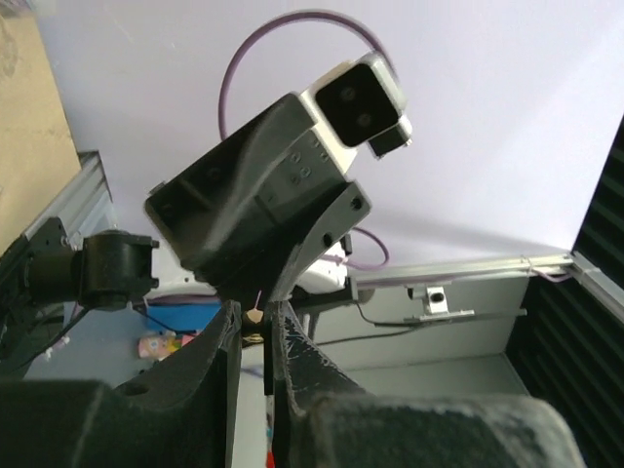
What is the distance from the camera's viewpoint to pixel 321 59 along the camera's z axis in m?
0.67

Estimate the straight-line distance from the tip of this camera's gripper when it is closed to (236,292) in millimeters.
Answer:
52

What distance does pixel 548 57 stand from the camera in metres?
0.70

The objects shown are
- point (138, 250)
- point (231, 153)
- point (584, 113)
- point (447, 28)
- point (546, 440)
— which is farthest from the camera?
point (584, 113)

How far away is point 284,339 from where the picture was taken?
0.337ft

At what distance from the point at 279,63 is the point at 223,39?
0.303 feet

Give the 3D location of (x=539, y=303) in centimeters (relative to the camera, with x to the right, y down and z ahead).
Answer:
(174.1, 53.7, 332.7)

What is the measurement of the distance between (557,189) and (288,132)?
78.3cm

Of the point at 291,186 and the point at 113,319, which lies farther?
the point at 113,319

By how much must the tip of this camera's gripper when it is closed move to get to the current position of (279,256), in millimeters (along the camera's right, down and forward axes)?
(2, -15, 56)

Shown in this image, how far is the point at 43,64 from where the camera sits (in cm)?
55.6

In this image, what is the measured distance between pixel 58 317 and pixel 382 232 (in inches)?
22.95

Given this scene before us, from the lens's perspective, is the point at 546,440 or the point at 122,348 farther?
the point at 122,348

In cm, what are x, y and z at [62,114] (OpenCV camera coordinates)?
(-37.4, -17.9, 60.1)

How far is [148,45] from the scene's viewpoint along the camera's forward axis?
0.62 meters

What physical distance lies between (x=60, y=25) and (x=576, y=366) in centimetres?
353.0

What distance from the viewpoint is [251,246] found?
0.739ft

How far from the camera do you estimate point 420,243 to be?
87.2 centimetres

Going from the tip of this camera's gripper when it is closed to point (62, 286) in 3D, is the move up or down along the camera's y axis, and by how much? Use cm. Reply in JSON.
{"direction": "down", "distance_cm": 3.4}

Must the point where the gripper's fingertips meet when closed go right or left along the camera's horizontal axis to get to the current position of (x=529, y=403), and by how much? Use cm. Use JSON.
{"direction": "right", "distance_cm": 3.6}

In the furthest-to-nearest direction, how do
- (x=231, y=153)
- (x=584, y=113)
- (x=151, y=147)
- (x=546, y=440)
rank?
1. (x=584, y=113)
2. (x=151, y=147)
3. (x=231, y=153)
4. (x=546, y=440)

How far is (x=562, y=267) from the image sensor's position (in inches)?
35.99

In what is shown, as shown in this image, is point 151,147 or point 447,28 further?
point 151,147

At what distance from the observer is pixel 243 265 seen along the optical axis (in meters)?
0.22

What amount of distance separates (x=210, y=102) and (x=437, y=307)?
1.958 ft

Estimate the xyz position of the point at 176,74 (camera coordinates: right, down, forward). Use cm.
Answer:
(-21.5, -25.2, 65.0)

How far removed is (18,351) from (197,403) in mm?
500
